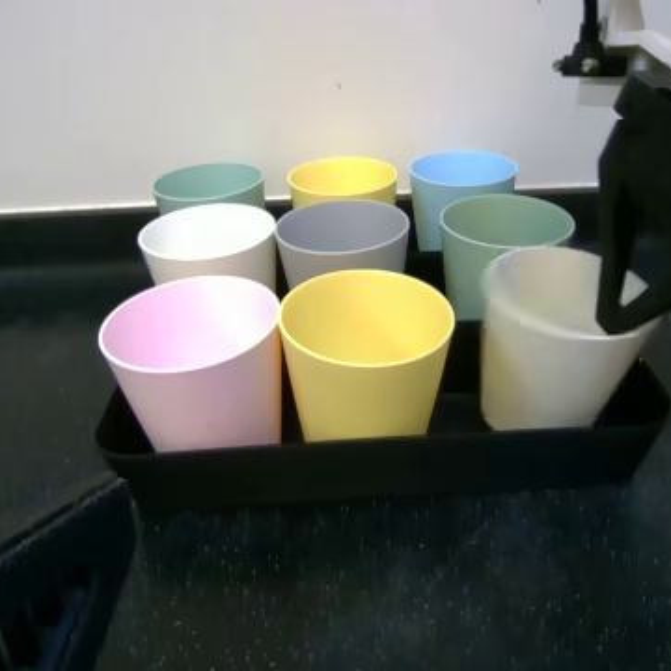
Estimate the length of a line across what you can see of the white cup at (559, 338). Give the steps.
Real size ≈ 7.5 cm
Endpoints: (481, 336), (645, 341)
Apparent size = sqrt((645 - 481)^2 + (341 - 336)^2) = 164 px
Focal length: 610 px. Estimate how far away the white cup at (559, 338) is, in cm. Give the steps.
Distance = focal length * real size / apparent size = 610 * 7.5 / 164 = 27.9 cm
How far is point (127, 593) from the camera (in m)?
0.26
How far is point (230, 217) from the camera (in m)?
0.38
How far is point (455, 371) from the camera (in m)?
0.36
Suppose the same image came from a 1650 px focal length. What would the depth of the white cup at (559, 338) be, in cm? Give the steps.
Distance = focal length * real size / apparent size = 1650 * 7.5 / 164 = 75.5 cm
